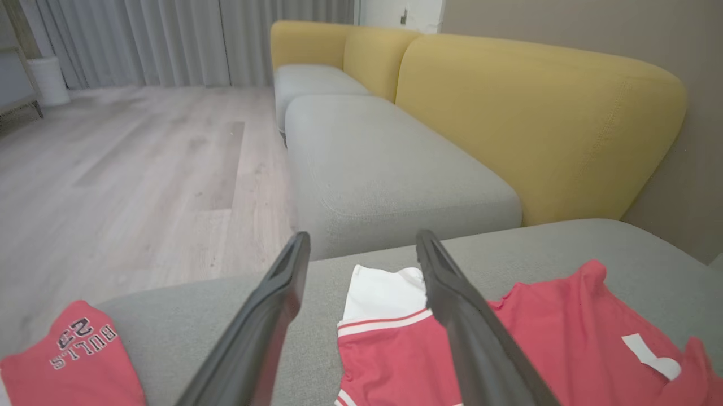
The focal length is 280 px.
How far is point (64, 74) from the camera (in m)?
2.676
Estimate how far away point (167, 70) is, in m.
2.946
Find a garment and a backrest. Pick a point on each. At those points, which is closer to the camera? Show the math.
Garment: at (74, 371), depth ~ 24.3 cm
Backrest: at (563, 114), depth ~ 65.7 cm
Depths: 24.3 < 65.7
Closer to the camera: garment
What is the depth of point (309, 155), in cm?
84.3
